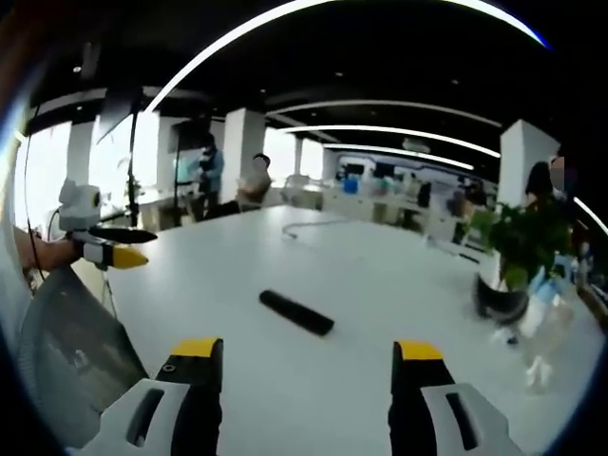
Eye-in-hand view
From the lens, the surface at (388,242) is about 782mm away.
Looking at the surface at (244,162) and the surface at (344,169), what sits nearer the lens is the surface at (244,162).
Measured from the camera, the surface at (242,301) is 363mm away.
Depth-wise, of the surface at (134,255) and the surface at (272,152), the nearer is the surface at (134,255).
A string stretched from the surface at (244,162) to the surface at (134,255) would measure 3891mm.
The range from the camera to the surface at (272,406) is 175mm.
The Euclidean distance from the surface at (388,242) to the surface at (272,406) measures 743mm.
